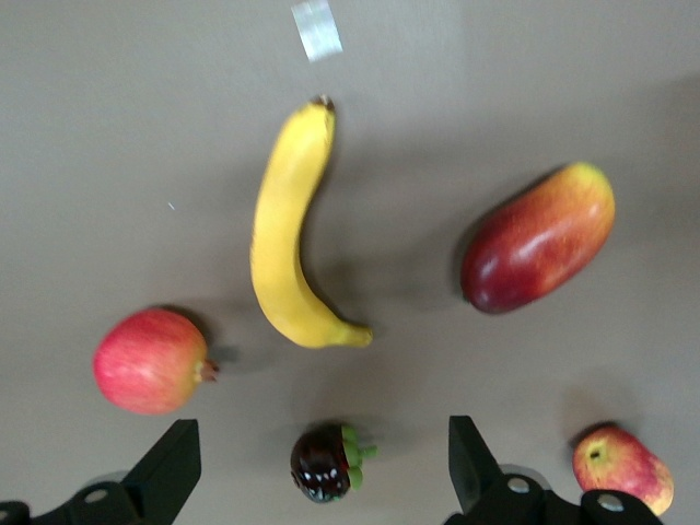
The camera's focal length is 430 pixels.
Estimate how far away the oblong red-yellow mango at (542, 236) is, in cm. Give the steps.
True span ~ 11.6 cm
Opposite edges: (461, 289), (613, 191)
Span in the image = sqrt((613 - 461)**2 + (289 - 191)**2) = 181 px
Depth = focal length * true span / span in the image = 430 * 11.6 / 181 = 27.6 cm
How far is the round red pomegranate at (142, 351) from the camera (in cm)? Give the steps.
True span ~ 7.7 cm
Opposite edges: (119, 322), (184, 403)
Span in the image = sqrt((184 - 119)**2 + (403 - 322)**2) = 104 px
Depth = focal length * true span / span in the image = 430 * 7.7 / 104 = 31.8 cm
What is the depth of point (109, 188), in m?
0.311
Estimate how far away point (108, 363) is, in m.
0.293
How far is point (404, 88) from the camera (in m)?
0.285
